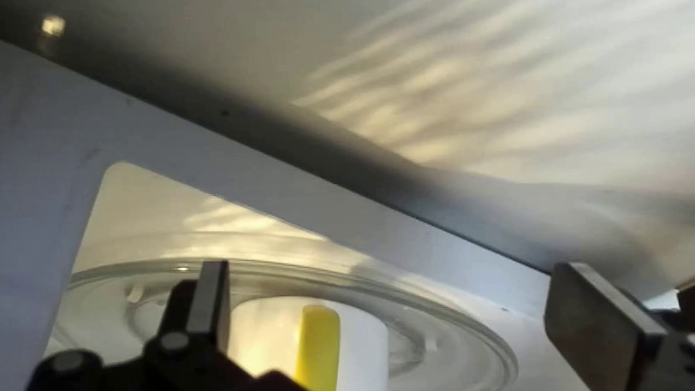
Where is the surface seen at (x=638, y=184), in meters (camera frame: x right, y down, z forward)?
(0.121, -0.004, 0.265)

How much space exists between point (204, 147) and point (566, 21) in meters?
0.13

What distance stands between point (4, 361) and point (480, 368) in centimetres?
24.2

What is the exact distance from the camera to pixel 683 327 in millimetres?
309

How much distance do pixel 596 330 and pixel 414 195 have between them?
0.14m

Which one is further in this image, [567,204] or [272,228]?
[567,204]

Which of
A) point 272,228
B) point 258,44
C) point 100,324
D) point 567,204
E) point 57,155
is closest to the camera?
point 57,155

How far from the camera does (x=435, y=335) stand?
0.976 ft

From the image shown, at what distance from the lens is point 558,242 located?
0.31 m

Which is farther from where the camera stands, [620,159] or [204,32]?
[620,159]

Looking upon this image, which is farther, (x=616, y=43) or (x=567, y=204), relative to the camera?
(x=567, y=204)

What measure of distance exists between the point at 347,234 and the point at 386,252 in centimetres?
2.1

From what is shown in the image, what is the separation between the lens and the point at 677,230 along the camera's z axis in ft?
0.96

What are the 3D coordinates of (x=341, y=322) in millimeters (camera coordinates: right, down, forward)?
(-3, 56, 257)

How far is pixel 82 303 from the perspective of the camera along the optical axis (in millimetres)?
292

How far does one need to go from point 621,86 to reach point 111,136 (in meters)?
0.18

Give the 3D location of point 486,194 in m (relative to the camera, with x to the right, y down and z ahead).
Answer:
(0.062, 0.000, 0.277)

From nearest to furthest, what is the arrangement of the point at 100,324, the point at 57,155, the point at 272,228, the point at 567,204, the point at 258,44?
the point at 57,155 → the point at 258,44 → the point at 272,228 → the point at 567,204 → the point at 100,324

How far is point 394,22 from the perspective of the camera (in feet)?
0.64

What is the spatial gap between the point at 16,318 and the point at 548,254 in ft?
0.84

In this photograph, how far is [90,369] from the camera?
101 millimetres

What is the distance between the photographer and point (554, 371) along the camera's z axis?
333 millimetres

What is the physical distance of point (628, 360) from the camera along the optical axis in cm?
13.2
